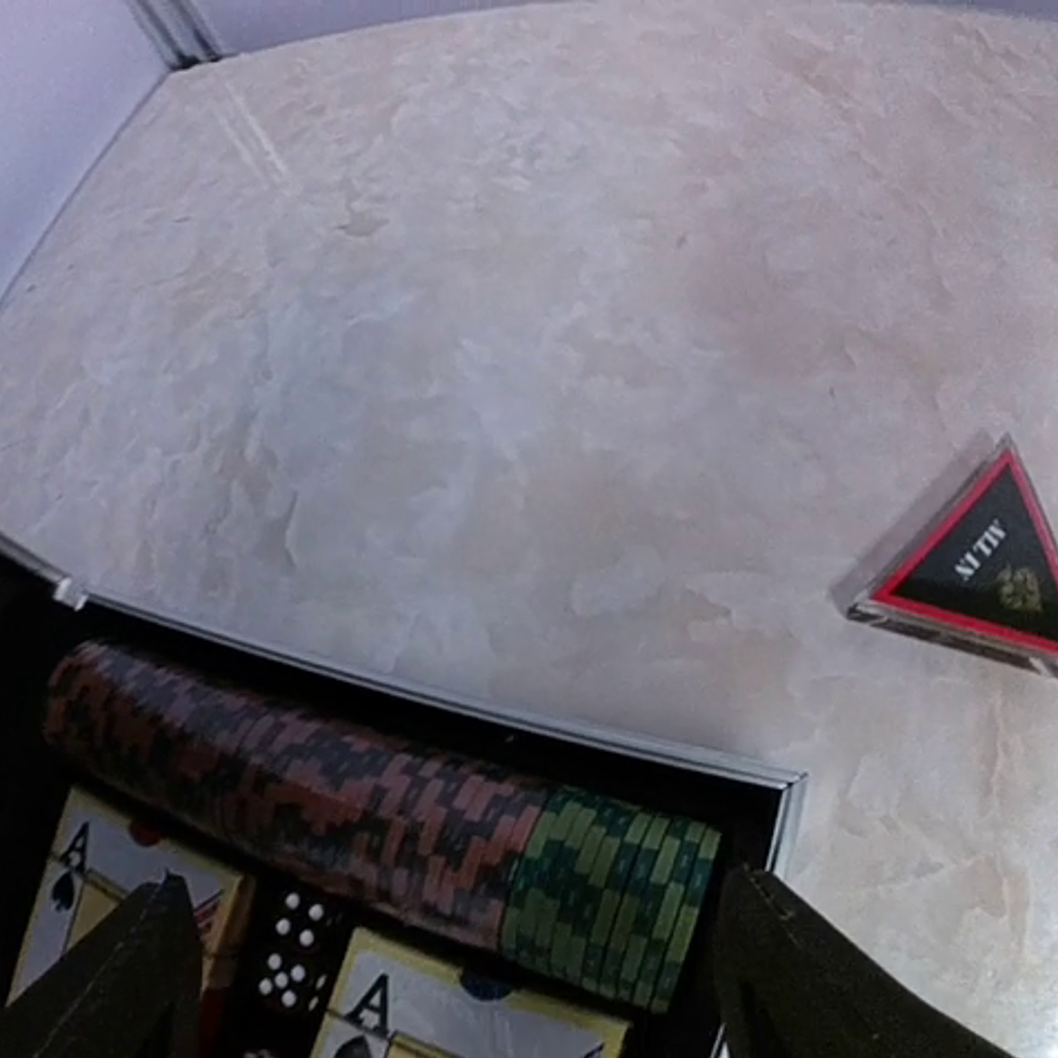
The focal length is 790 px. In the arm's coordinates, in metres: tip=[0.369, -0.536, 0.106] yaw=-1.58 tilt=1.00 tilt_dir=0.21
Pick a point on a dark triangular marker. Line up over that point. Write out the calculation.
Dark triangular marker: at (983, 587)
Going straight down, the gripper lands at: (535, 924)
Offset right in the picture: about 0.109 m
Offset up in the picture: about 0.063 m
Picture right, in the arm's axes = (cos(yaw), sin(yaw)) = (cos(-1.58), sin(-1.58)) = (-0.009, -1.000)
Picture up, in the arm's axes = (-sin(yaw), cos(yaw)) = (1.000, -0.009)
Move = offset right * picture right + offset up * picture up = 0.109 * (-0.009, -1.000) + 0.063 * (1.000, -0.009) = (0.062, -0.110) m
Goal = tip + move = (0.369, -0.536) + (0.062, -0.110) = (0.431, -0.646) m
Distance to move = sqrt(0.062^2 + (-0.110)^2) = 0.126 m
Already lined up (within 0.02 m)? 0.126 >= 0.02, so no
